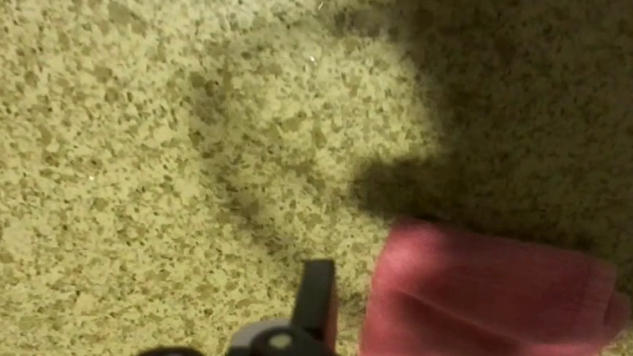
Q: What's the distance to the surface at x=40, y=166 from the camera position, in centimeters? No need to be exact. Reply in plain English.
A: Looking through the camera, the surface at x=40, y=166 is about 33 centimeters away.
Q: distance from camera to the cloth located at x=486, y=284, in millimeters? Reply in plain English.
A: In camera coordinates, the cloth located at x=486, y=284 has a depth of 309 millimeters.
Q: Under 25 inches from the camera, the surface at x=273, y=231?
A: yes
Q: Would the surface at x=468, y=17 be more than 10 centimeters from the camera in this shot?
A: yes
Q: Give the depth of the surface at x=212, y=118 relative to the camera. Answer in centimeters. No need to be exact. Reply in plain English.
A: Seen from the camera, the surface at x=212, y=118 lies at a depth of 31 centimeters.
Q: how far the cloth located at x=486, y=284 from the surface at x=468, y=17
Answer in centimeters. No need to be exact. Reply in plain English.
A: Measured point to point, the cloth located at x=486, y=284 and the surface at x=468, y=17 are 13 centimeters apart.
